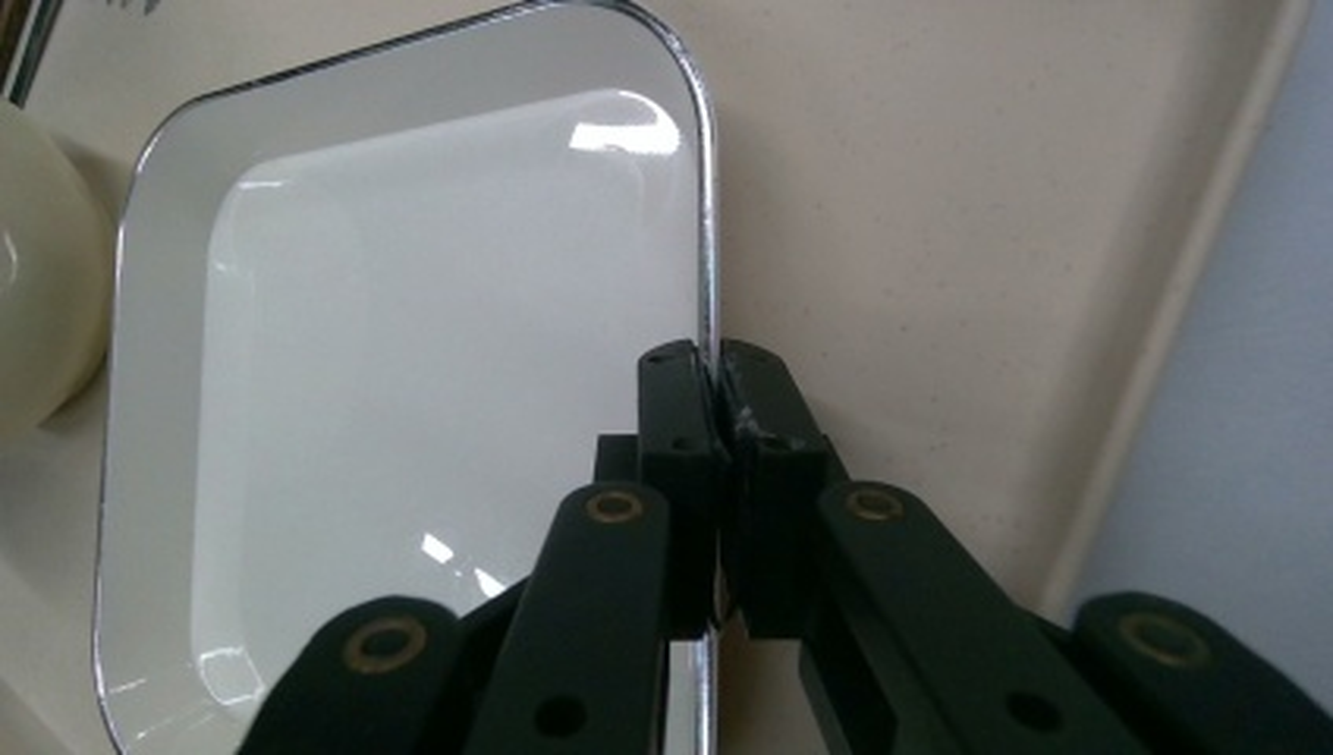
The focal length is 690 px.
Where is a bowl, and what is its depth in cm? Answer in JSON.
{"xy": [39, 284], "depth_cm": 16.2}
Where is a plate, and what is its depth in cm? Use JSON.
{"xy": [410, 363], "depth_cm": 14.4}
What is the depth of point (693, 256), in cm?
10.6
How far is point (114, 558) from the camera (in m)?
0.17
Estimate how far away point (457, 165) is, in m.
0.14
